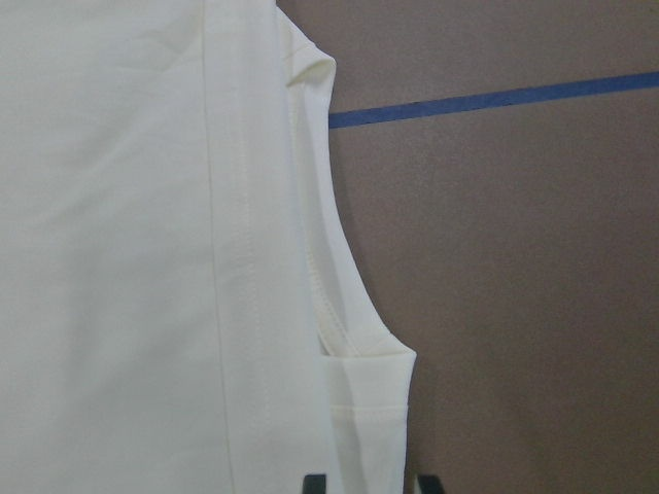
What distance is pixel (574, 72) from the camera at, in m? 0.271 meters
How much more remote from the camera is pixel (504, 175) than pixel (175, 347), in m? 0.035 meters
Measure how far pixel (149, 249) and pixel (175, 347) are from each other. (Unit: m) 0.051 meters
Estimate the distance between the camera and pixel (596, 322). (Unit: m) 0.211 meters
